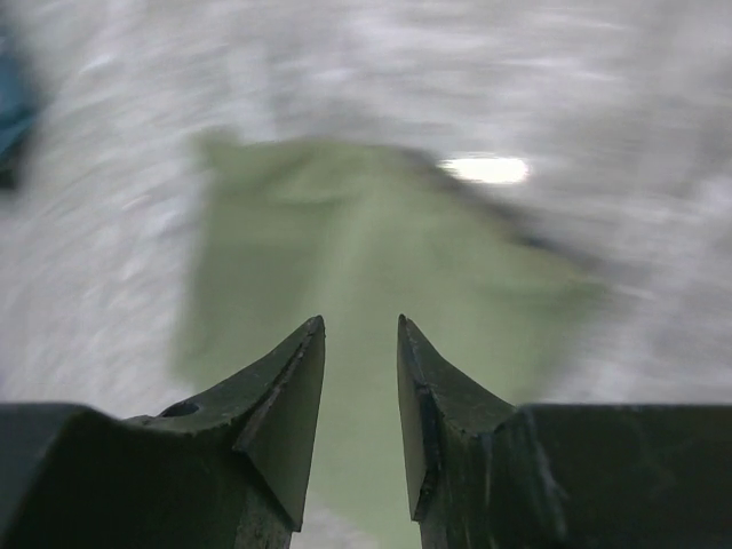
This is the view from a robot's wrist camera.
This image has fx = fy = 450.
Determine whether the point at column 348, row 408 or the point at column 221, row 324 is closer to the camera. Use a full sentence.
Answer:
Out of the point at column 348, row 408 and the point at column 221, row 324, closest to the camera is the point at column 348, row 408.
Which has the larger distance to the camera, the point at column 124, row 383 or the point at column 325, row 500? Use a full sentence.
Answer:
In this photo, of the point at column 124, row 383 and the point at column 325, row 500, the more distant one is the point at column 124, row 383.
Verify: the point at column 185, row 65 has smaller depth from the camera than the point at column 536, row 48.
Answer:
no
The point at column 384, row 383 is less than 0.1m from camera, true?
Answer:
no
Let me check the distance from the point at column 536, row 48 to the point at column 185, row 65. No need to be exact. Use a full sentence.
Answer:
The segment joining the point at column 536, row 48 and the point at column 185, row 65 has a length of 0.25m.
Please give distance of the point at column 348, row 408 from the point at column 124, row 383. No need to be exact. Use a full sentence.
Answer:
The distance from the point at column 348, row 408 to the point at column 124, row 383 is 0.26m.
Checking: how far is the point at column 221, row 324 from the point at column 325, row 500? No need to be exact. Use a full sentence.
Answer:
A string stretched from the point at column 221, row 324 to the point at column 325, row 500 would measure 0.16m.
